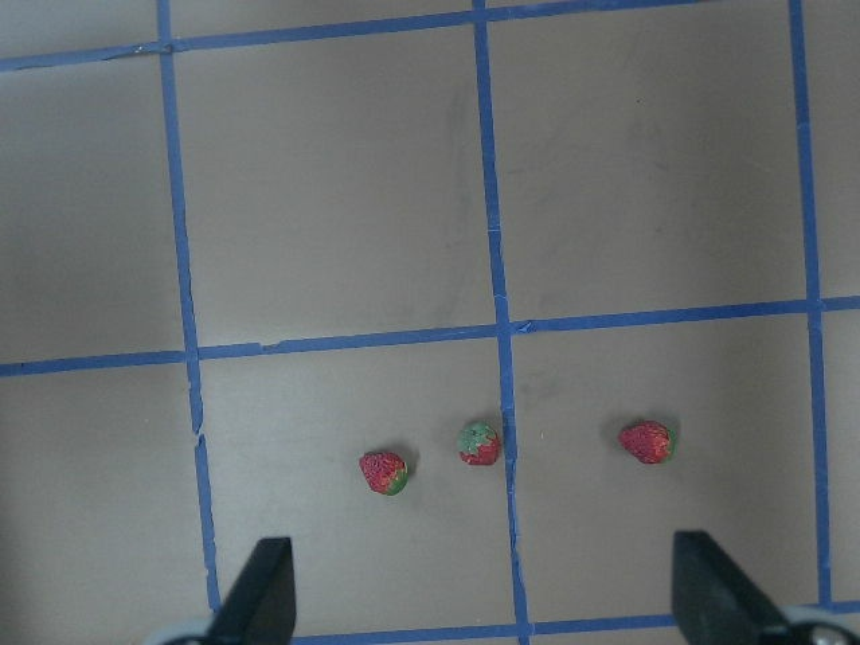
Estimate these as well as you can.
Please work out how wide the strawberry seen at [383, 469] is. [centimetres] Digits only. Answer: 3.0
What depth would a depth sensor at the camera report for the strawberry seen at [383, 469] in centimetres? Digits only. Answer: 46.7
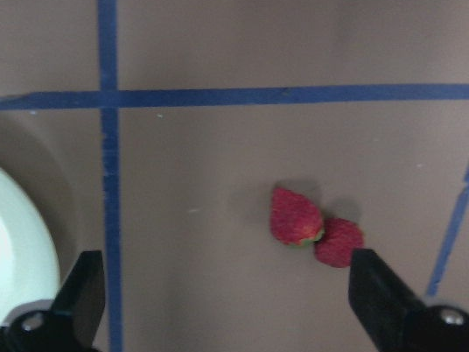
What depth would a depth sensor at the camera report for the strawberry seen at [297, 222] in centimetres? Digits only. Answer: 24.8
